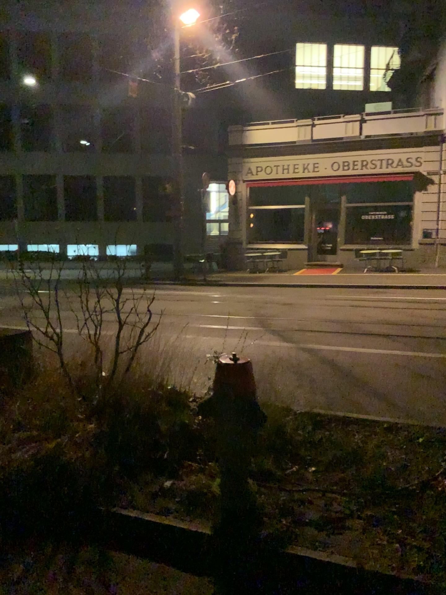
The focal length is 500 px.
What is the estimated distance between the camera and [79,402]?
3.44 meters

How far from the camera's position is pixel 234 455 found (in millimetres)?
2443

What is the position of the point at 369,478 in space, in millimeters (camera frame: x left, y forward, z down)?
(-801, 2693, 1020)

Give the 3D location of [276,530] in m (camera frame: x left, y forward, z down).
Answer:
(-0.25, 2.32, 1.12)

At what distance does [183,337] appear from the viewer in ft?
12.1

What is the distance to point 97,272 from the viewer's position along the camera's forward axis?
11.4ft

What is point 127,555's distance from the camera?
2332 mm

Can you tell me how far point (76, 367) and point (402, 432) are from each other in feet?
7.77

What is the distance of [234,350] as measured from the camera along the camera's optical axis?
11.6 ft

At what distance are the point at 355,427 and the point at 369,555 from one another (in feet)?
3.78

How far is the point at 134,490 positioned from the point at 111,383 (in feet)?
3.24

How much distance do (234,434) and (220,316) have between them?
4.35 feet

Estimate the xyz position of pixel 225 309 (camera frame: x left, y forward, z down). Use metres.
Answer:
(-0.02, 3.59, 0.13)

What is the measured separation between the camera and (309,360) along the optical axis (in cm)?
352

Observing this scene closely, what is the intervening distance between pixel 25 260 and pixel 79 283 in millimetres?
423

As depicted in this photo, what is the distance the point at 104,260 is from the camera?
11.2ft

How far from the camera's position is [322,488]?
2.63 m
